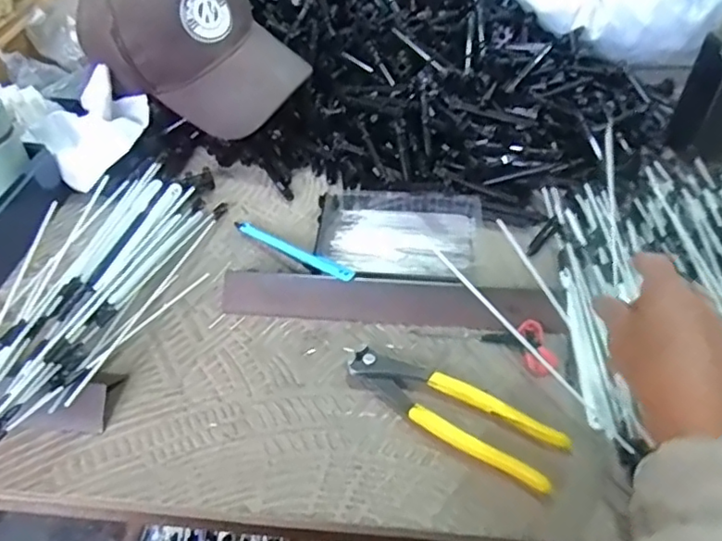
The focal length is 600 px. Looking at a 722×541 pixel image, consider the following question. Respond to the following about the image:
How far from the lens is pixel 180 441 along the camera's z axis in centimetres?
42.9

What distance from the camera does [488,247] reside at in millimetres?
563

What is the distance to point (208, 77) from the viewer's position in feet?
2.071

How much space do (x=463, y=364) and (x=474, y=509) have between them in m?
0.115

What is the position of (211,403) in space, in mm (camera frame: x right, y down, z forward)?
(-112, 100, 452)

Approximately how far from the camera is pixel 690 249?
0.499m

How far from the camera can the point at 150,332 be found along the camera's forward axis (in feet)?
1.617

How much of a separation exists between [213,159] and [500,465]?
44.9cm

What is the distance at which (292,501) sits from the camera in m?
0.396

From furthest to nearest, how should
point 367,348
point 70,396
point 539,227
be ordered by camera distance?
point 539,227, point 367,348, point 70,396

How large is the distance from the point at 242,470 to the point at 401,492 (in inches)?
4.28

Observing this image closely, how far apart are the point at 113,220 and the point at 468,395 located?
334 mm

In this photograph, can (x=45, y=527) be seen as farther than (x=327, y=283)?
Yes

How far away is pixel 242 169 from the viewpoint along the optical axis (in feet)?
2.198

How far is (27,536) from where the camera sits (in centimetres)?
118.0

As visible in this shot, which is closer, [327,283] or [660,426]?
[660,426]

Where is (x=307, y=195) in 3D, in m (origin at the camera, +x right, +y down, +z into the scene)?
(-0.056, -0.079, 0.632)

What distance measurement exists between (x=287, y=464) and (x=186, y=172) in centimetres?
36.1

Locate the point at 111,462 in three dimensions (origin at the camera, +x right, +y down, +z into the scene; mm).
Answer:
(-173, 133, 418)

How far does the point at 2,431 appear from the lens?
14.82 inches

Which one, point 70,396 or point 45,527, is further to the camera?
point 45,527

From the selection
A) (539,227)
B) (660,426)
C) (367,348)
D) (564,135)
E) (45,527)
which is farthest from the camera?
(45,527)

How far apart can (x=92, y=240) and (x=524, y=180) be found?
15.96 inches
